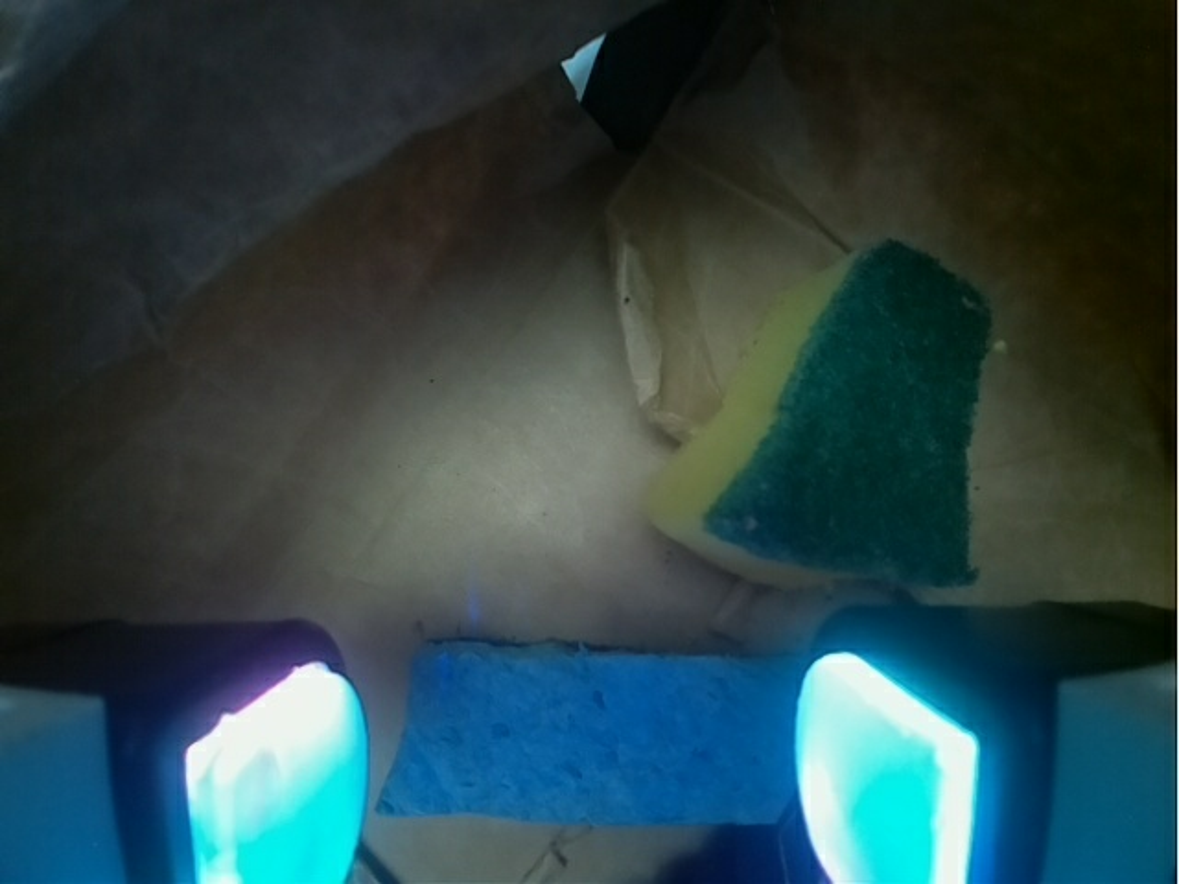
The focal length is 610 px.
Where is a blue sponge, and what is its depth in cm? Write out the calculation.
Pixel: (566, 735)
Opposite edges: (584, 821), (593, 652)
Apparent size = sqrt((593 - 584)^2 + (821 - 652)^2) = 169 px
Real size: about 2.6 cm
Distance = focal length * real size / apparent size = 610 * 2.6 / 169 = 9.4 cm
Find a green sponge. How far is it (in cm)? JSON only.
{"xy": [829, 468], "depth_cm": 7.9}
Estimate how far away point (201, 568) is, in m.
0.106
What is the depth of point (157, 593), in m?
0.102
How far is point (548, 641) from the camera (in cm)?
11.4
